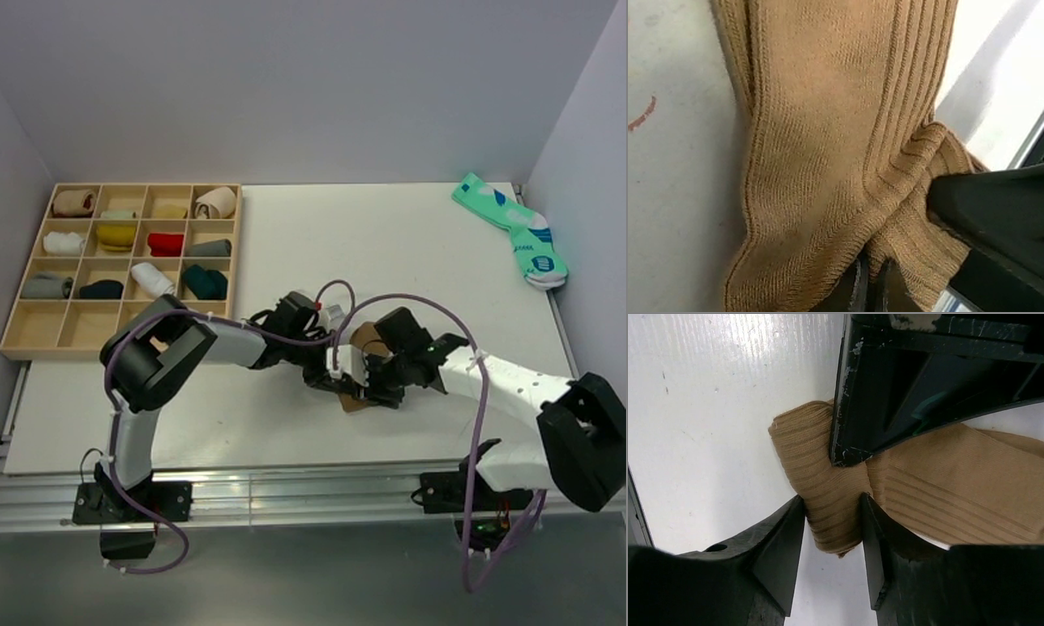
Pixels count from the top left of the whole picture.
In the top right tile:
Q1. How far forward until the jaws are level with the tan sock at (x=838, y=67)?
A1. Approx. 1.0 centimetres

